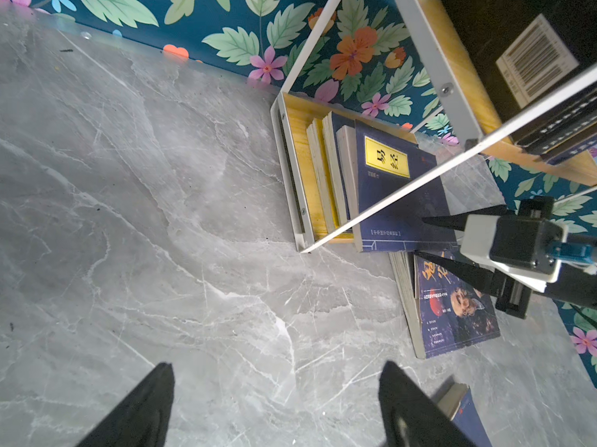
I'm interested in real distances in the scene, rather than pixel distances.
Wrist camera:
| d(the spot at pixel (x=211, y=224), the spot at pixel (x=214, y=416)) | 6.4 in |
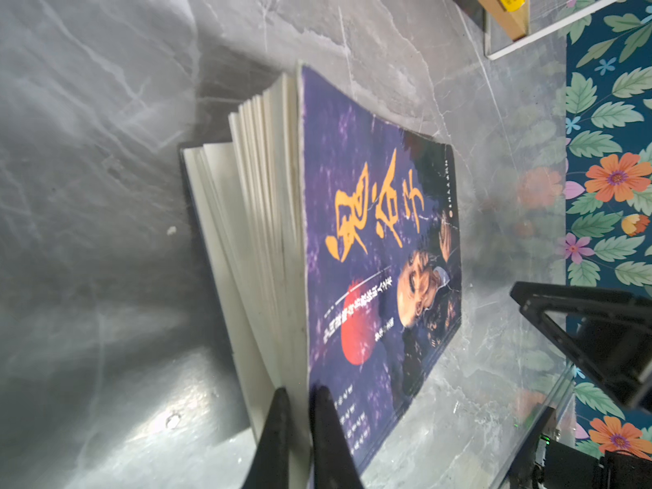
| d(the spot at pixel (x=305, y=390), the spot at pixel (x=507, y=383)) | 15.6 in |
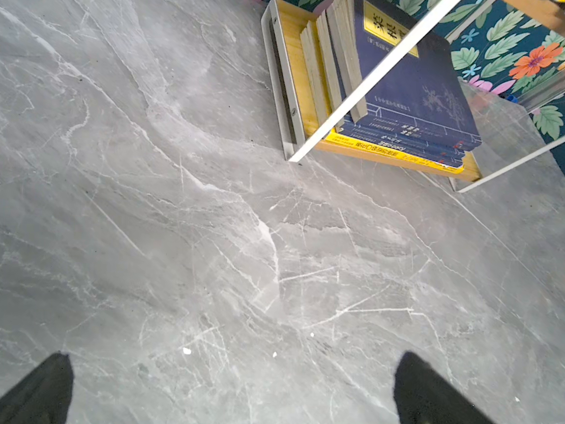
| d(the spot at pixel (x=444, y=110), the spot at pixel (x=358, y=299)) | 8.3 in |
